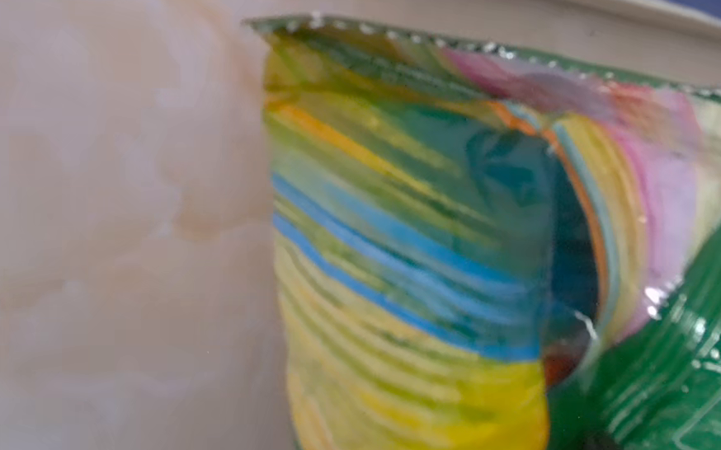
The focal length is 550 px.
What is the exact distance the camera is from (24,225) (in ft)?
0.316

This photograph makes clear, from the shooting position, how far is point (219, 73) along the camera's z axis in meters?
0.093

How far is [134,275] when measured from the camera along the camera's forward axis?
99 millimetres

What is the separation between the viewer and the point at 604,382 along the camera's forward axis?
7.4cm

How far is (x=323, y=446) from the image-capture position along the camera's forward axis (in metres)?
0.069

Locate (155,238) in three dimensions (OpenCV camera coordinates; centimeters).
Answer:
(-3.1, 0.1, 9.8)

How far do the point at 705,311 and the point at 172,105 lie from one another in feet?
0.278

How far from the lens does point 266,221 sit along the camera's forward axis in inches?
3.86

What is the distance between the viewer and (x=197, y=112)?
0.094 m

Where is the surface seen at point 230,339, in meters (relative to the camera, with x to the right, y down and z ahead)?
(-0.020, 0.017, 0.102)

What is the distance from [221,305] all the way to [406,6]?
56 mm

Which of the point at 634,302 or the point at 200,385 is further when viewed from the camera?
the point at 200,385

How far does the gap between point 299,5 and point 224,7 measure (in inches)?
0.45

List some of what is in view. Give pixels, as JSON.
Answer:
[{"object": "green packet", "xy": [421, 344]}]

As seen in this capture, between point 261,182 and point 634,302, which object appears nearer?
point 634,302

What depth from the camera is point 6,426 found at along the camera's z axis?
10.3cm
